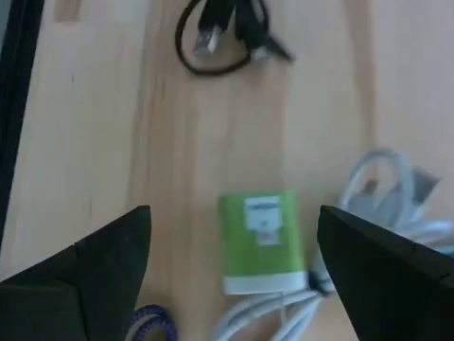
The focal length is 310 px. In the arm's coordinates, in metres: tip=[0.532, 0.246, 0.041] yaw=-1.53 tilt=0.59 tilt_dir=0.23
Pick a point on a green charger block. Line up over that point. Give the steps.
Green charger block: at (263, 241)
Where the gripper would land: (241, 224)
Error right in the picture ≈ 0.008 m
Error up in the picture ≈ -0.005 m
Picture right, in the arm's axes = (cos(yaw), sin(yaw)) = (cos(-1.53), sin(-1.53)) = (0.041, -0.999)
Picture up, in the arm's axes = (-sin(yaw), cos(yaw)) = (0.999, 0.041)
Move = error right * picture right + error up * picture up = 0.008 * (0.041, -0.999) + (-0.005) * (0.999, 0.041) = (-0.005, -0.008) m
New position = tip + move = (0.532, 0.246) + (-0.005, -0.008) = (0.527, 0.238) m
Distance to move = sqrt((-0.005)^2 + (-0.008)^2) = 0.009 m
Already lined up (within 0.02 m)? 0.009 < 0.02, so yes
